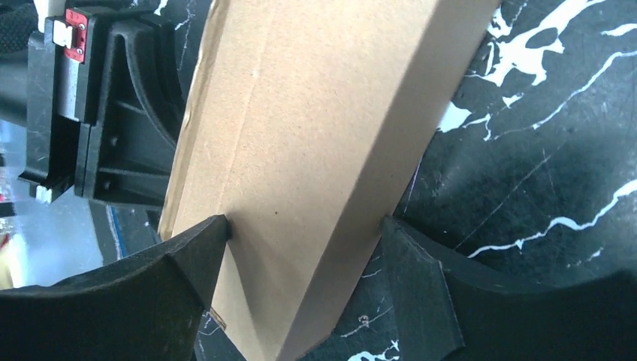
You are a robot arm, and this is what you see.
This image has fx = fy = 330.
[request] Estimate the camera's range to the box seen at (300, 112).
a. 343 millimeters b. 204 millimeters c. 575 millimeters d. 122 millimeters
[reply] d. 122 millimeters
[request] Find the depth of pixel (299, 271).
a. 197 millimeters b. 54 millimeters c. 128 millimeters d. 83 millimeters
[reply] c. 128 millimeters
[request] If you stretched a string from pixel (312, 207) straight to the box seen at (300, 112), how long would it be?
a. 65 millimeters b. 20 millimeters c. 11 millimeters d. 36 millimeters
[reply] d. 36 millimeters
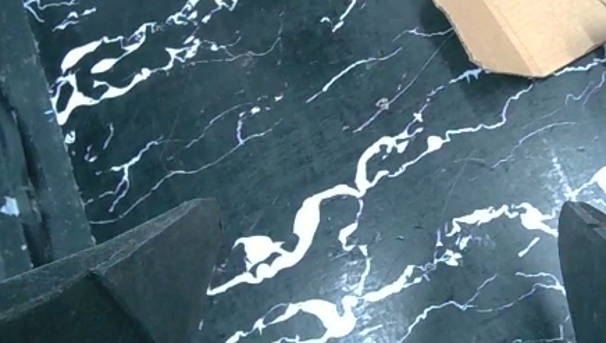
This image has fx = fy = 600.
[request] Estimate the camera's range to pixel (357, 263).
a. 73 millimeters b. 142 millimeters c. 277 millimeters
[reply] c. 277 millimeters
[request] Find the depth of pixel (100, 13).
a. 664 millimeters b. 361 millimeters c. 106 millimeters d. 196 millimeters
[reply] b. 361 millimeters
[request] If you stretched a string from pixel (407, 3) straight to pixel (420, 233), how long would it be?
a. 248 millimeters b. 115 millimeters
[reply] b. 115 millimeters
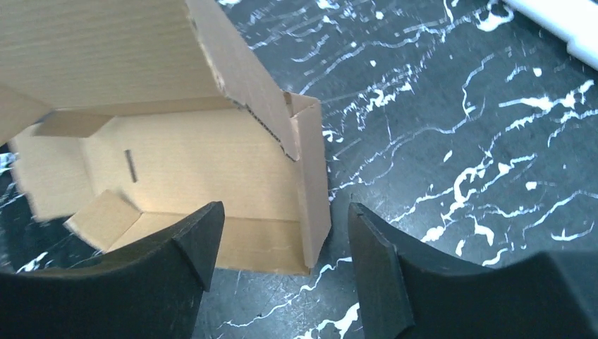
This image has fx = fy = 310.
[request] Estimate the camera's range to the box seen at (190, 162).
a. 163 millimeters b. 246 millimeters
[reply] b. 246 millimeters
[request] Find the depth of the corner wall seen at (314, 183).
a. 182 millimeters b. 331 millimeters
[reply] a. 182 millimeters
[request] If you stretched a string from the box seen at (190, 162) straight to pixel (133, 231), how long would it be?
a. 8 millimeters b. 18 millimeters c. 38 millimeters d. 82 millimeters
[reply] d. 82 millimeters
